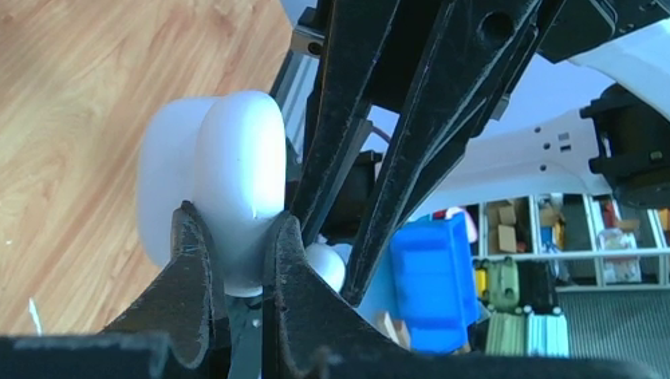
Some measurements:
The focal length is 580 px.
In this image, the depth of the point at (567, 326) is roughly 445.8 cm.
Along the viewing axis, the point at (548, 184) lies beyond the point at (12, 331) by 17.0 cm.
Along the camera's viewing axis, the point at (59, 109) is 39.0 cm out.
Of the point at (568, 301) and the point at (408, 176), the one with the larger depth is the point at (568, 301).
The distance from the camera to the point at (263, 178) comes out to 13.6 cm.
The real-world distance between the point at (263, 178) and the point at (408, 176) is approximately 3.9 cm.
